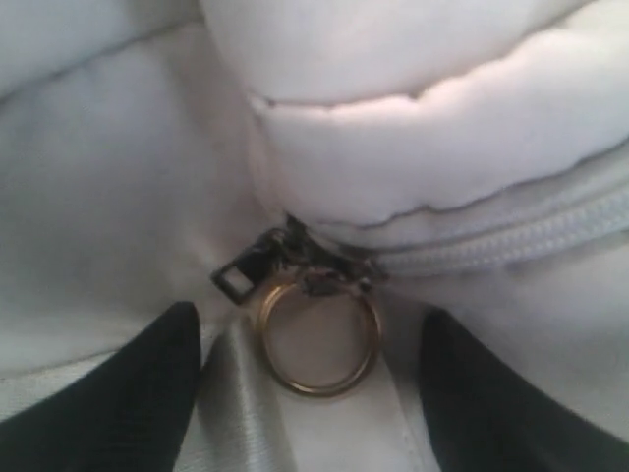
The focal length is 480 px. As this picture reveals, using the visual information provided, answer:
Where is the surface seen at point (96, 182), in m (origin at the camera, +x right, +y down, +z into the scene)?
(-0.053, -0.008, 0.120)

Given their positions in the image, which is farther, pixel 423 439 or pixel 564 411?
pixel 423 439

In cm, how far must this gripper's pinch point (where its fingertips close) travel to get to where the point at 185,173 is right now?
5.2

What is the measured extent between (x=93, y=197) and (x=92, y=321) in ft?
0.098

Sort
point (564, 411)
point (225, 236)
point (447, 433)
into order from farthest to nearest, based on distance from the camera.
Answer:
point (225, 236)
point (447, 433)
point (564, 411)

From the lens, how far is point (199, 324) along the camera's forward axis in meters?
0.115

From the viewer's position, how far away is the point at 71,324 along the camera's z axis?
11.3cm

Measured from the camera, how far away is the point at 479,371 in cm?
8.9

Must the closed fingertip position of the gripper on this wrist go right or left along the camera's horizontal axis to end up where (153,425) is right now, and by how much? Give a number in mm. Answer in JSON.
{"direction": "left", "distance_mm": 28}

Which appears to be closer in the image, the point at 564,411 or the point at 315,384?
the point at 564,411

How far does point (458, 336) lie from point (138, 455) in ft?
0.210

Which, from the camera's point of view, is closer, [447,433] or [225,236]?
[447,433]

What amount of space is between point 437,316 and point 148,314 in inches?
2.73

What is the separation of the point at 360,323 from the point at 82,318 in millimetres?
66

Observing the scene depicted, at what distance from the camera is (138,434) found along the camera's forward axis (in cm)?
8.0

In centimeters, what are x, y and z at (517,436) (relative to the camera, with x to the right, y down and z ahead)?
(3.0, 3.2, 7.1)

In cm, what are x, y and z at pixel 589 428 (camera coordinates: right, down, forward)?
(4.1, 3.2, 7.3)

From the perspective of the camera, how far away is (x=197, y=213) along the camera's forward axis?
121mm

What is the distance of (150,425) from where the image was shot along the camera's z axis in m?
0.086

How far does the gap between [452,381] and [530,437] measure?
2.7 cm

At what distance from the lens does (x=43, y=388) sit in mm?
108

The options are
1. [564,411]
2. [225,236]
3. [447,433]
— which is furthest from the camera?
[225,236]

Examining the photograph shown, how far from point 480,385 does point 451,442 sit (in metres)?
0.019

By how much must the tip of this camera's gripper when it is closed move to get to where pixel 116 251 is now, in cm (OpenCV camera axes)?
(-4.8, -2.3, 0.0)

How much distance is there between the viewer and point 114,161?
0.120 metres

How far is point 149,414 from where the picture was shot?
0.085 m
